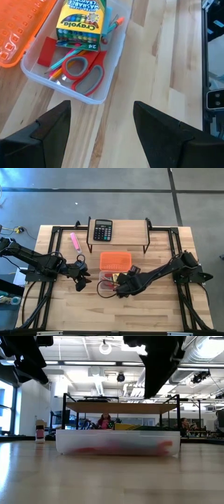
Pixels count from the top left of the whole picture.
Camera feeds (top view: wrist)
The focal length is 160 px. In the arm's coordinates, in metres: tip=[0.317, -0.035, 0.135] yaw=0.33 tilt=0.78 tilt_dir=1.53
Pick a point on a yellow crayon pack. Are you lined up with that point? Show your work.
Yellow crayon pack: at (80, 17)
Where the gripper would land if lowered straight down: (64, 127)
Gap right in the picture ≈ 0.008 m
Gap up in the picture ≈ 0.171 m
Picture right, in the arm's axes = (cos(yaw), sin(yaw)) = (cos(0.33), sin(0.33)) = (0.946, 0.324)
Picture up, in the arm's axes = (-sin(yaw), cos(yaw)) = (-0.324, 0.946)
Move = gap right · picture right + gap up · picture up = 0.008 · (0.946, 0.324) + 0.171 · (-0.324, 0.946) = (-0.048, 0.164) m
Target = tip + move = (0.317, -0.035) + (-0.048, 0.164) = (0.269, 0.129) m
Distance to move = √((-0.048)² + 0.164²) = 0.171 m
Lined up (within 0.02 m)? 0.171 ≥ 0.02, so no
